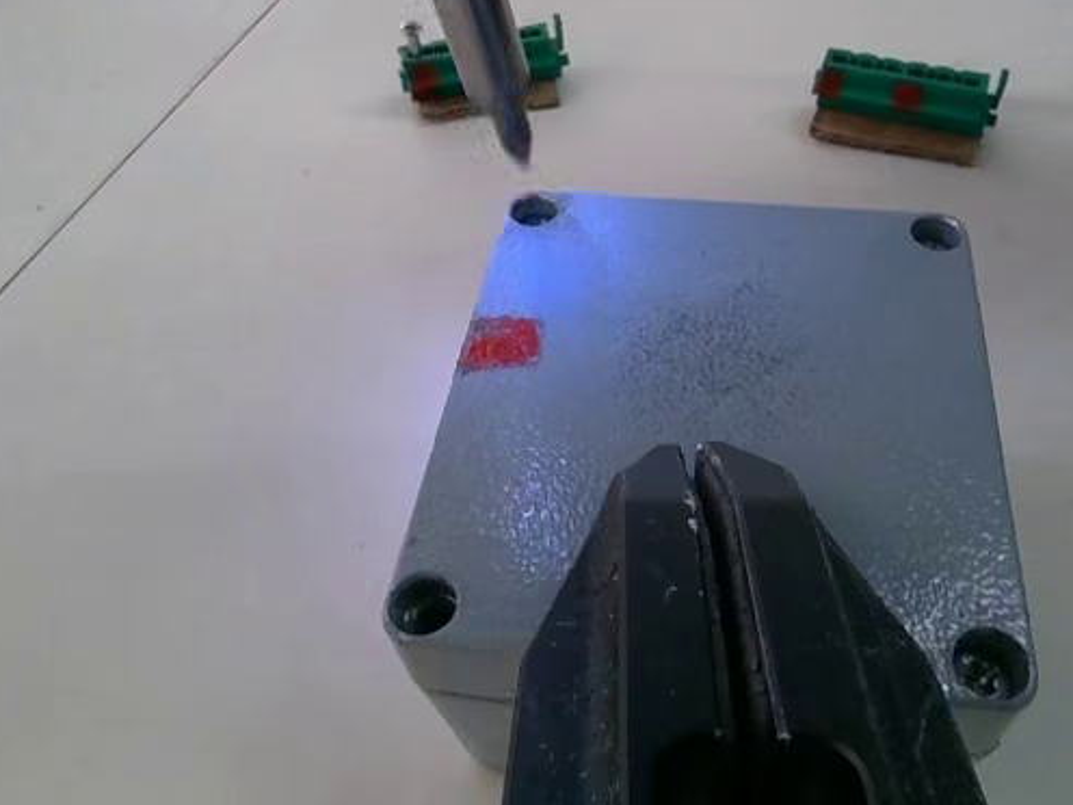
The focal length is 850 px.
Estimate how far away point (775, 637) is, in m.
0.063
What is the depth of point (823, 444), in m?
0.109
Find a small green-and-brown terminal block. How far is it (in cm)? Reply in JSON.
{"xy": [890, 104], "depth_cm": 21.8}
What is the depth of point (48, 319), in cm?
19.8
